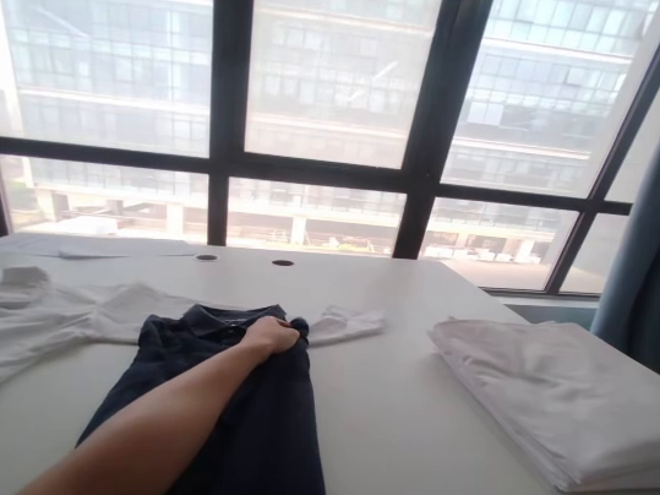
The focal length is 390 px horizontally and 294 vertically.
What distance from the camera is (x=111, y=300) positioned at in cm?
66.9

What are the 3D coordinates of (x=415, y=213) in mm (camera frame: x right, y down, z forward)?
(355, -181, 1624)

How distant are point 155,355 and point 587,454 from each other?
490mm

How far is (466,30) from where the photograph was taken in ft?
4.862

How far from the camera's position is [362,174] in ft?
5.258

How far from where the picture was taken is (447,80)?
59.24 inches

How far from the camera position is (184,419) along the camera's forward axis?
296mm

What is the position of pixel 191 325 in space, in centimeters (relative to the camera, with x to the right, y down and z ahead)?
(-21.3, 16.1, 59.5)

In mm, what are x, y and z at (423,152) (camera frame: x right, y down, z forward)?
(363, -486, 1553)

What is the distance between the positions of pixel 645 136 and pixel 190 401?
7.423ft

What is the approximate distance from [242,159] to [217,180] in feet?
0.471

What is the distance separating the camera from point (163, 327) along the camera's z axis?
1.896ft

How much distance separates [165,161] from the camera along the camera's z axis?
152.1 cm

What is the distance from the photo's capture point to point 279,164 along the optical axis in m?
1.603

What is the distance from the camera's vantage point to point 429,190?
1591 mm
